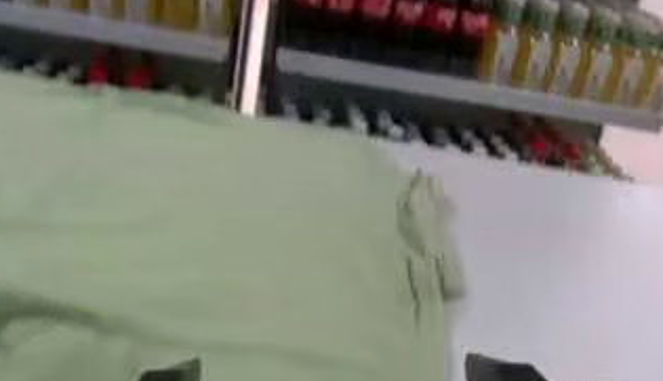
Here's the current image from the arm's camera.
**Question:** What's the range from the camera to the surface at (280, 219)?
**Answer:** About 18.9 inches from the camera.

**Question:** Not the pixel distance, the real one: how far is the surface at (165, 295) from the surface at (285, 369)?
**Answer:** About 3.2 inches.

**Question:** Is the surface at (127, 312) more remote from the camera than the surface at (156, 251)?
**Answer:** no

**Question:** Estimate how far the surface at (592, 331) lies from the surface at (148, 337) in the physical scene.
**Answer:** ~10.1 inches

